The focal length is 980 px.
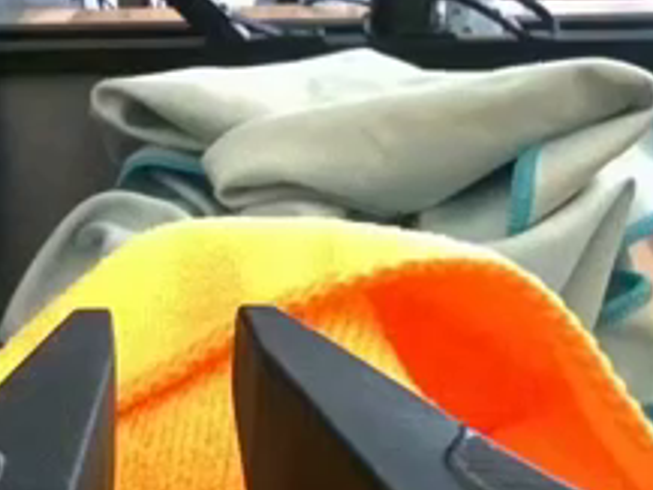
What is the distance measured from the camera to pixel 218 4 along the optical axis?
0.780 meters

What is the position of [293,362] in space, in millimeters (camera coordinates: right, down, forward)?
(-3, 11, 92)

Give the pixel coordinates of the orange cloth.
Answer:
(353, 335)

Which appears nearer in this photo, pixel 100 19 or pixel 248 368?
pixel 248 368

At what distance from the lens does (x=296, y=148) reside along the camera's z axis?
36.0cm

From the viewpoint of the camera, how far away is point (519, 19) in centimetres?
81.3

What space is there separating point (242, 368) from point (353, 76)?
1.017ft

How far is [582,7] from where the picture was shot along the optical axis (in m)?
0.883

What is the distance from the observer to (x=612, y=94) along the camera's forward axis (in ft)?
1.117

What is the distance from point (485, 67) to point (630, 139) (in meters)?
0.462

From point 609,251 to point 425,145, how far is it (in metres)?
0.069

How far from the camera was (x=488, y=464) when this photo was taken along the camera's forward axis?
7.5 cm

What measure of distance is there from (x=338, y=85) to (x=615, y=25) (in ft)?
1.659

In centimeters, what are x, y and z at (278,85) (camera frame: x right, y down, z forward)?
(-2.1, -6.5, 40.4)

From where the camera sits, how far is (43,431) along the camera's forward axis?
72 millimetres

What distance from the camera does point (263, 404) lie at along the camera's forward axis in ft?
0.314
